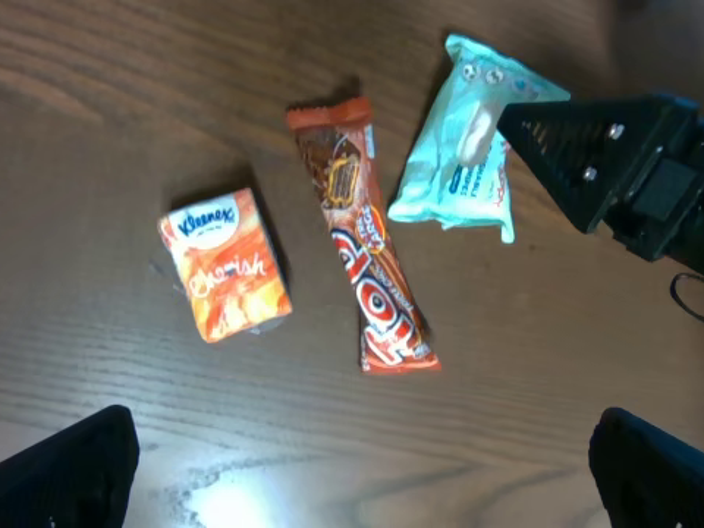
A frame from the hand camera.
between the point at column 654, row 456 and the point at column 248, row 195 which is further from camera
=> point at column 248, row 195
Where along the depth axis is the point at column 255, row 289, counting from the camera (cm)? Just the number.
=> 26.1
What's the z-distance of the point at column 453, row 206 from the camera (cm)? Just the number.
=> 28.7
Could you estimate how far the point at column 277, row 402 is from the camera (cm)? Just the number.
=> 30.4
